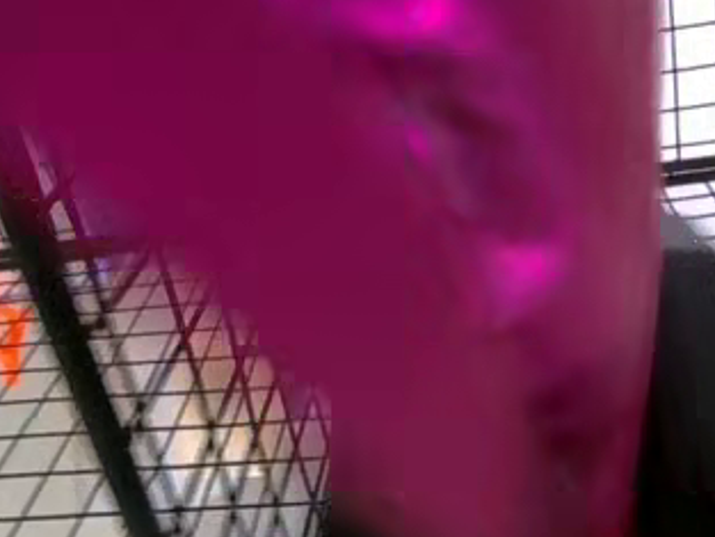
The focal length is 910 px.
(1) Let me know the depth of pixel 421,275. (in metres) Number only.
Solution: 0.071
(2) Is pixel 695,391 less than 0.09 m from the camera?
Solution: Yes.
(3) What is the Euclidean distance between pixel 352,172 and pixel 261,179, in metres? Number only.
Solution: 0.007
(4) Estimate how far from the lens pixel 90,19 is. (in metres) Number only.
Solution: 0.064
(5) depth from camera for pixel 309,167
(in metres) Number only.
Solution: 0.068
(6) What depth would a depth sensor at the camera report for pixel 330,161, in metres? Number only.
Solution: 0.068
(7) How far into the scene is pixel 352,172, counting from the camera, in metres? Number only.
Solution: 0.068
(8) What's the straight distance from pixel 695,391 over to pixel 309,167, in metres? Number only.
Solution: 0.033
